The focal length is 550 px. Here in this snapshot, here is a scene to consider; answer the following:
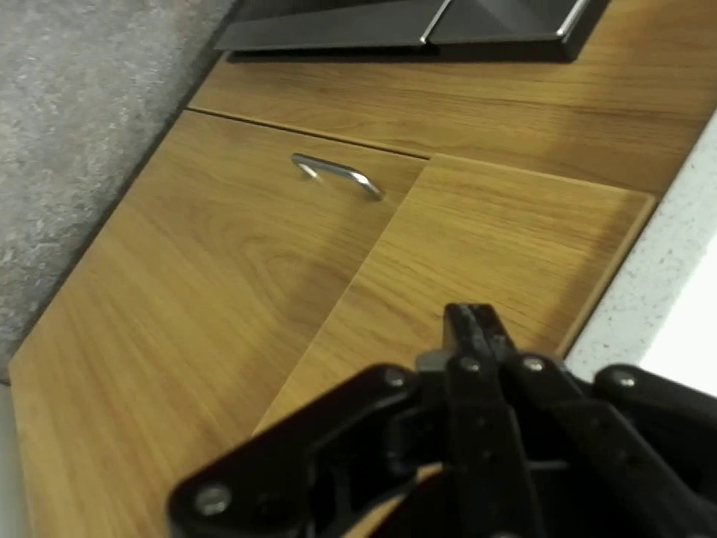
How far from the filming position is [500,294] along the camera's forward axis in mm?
279

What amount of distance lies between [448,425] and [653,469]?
0.108 ft

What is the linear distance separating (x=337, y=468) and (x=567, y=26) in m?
0.330

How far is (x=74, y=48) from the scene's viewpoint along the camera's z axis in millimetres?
833

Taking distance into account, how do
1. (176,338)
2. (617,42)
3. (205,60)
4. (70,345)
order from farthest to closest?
(205,60) > (70,345) > (176,338) > (617,42)

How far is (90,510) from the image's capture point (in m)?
0.460

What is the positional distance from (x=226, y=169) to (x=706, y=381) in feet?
1.652

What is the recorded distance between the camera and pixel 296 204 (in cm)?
47.8

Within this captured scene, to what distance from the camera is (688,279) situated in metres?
0.222

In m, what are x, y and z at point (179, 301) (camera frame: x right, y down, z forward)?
(-0.176, 0.032, 0.540)

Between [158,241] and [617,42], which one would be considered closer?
[617,42]

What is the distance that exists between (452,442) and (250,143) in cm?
55.6

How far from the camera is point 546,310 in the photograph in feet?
0.850

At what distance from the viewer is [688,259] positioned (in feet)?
0.740

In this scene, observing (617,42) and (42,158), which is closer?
(617,42)

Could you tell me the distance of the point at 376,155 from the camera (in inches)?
17.08

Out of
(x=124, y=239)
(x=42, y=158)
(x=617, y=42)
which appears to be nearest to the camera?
(x=617, y=42)

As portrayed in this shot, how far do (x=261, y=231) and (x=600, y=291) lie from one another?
32.3 centimetres

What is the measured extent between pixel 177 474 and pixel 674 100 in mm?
400

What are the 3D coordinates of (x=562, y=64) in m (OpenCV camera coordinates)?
(0.129, -0.130, 0.346)

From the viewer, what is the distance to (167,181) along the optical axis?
72.9 centimetres

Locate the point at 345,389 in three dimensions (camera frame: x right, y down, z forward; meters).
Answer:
(-0.003, 0.026, 0.117)

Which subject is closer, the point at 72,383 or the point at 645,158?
the point at 645,158
